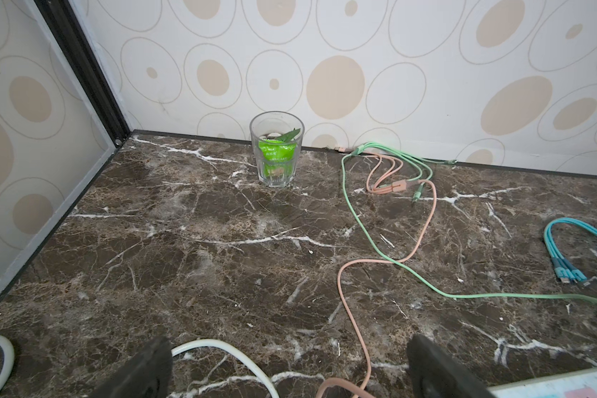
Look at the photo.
distance gripper fingertips→the power strip, in inches?
11.5
